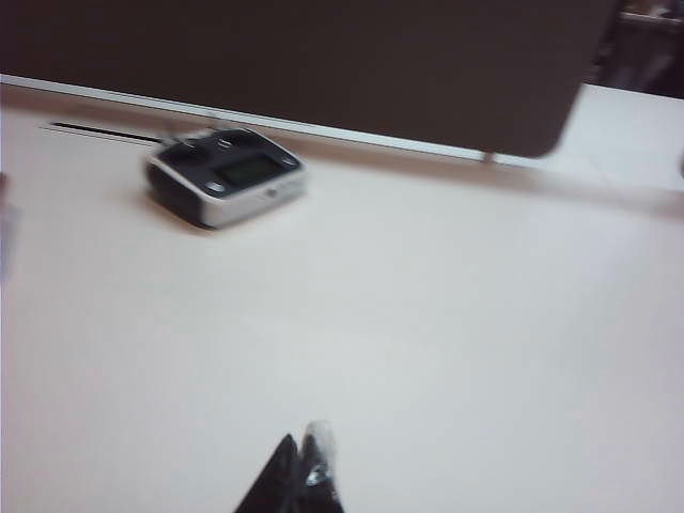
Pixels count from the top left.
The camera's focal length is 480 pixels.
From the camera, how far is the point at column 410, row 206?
Roughly 26.2 inches
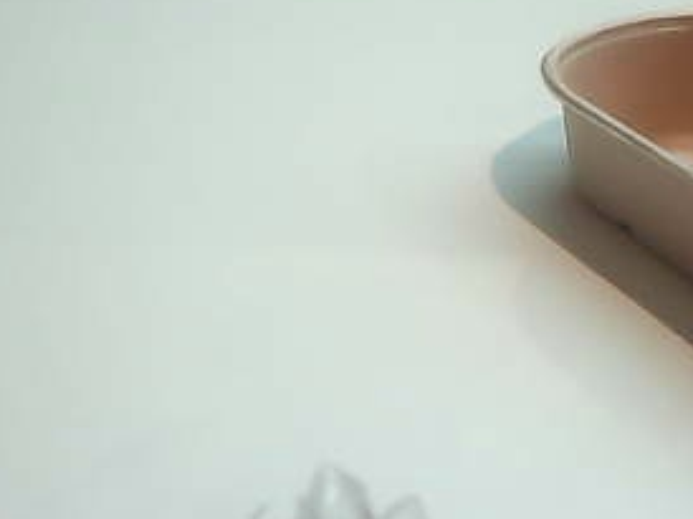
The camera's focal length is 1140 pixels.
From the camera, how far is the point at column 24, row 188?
Roughly 16.2 inches
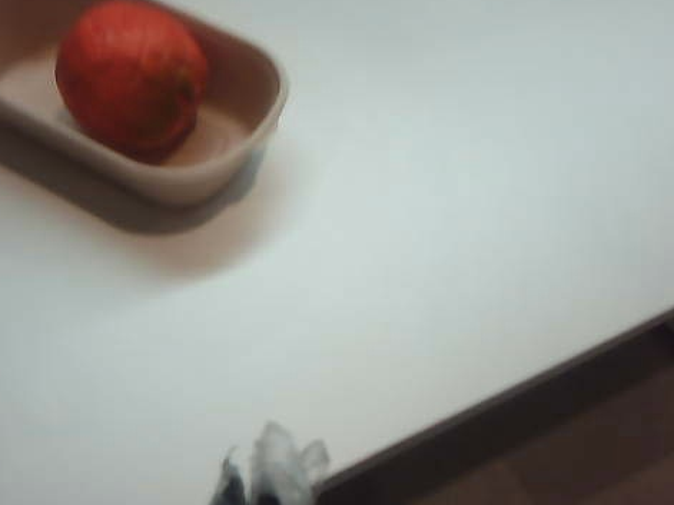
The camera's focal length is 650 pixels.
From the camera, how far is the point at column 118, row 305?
Roughly 12.1 inches
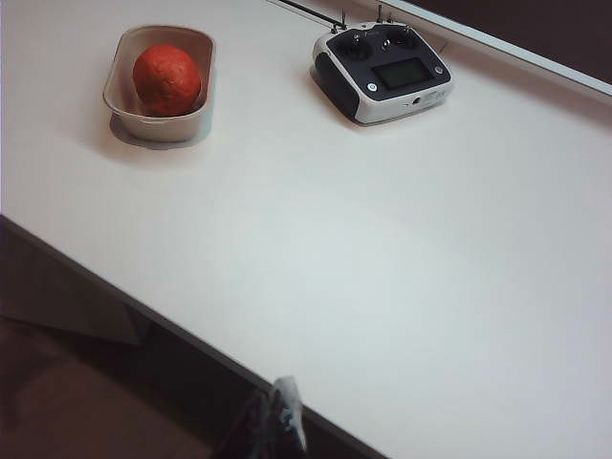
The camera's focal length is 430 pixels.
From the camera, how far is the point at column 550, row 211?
Roughly 21.1 inches
